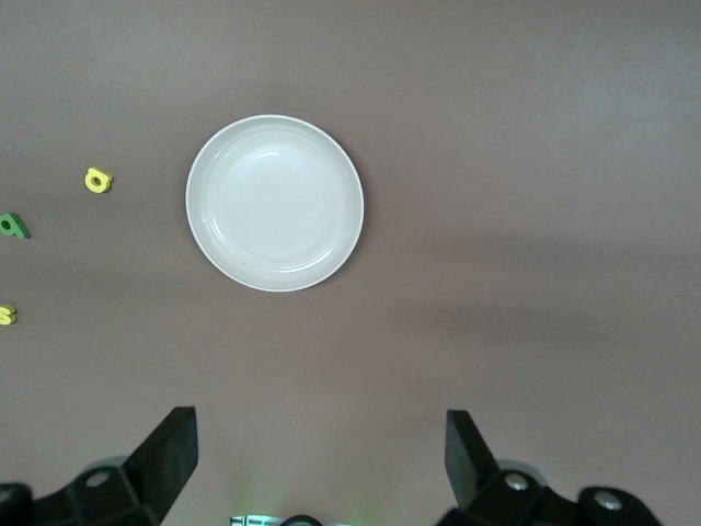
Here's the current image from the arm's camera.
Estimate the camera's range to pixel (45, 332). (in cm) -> 55.2 centimetres
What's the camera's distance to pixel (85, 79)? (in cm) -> 45.7 centimetres
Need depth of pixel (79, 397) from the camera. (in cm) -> 58.2 centimetres
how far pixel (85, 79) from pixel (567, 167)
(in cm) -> 54.3 centimetres
